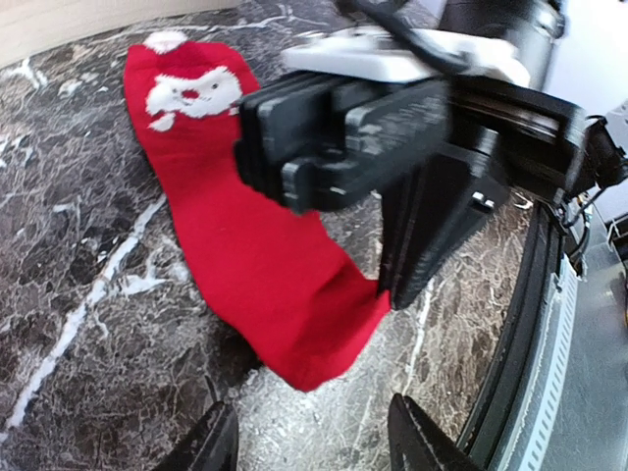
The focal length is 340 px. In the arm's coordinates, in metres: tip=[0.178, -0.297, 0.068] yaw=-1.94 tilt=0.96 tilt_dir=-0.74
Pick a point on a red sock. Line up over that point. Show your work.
Red sock: pixel (269, 270)
Where the gripper would land: (250, 403)
Error right in the image ≈ 0.005 m
Error up in the image ≈ 0.064 m
Image right, in the arm's axes = (cos(yaw), sin(yaw)) = (cos(-1.94), sin(-1.94)) = (-0.361, -0.933)
Image up, in the arm's axes = (-sin(yaw), cos(yaw)) = (0.933, -0.361)
Move = error right · image right + error up · image up = 0.005 · (-0.361, -0.933) + 0.064 · (0.933, -0.361) = (0.058, -0.028) m
Goal = tip + move = (0.178, -0.297) + (0.058, -0.028) = (0.236, -0.325) m
Distance to move = √(0.058² + (-0.028)²) = 0.064 m
Lined up before moving (within 0.02 m)? 0.064 ≥ 0.02, so no
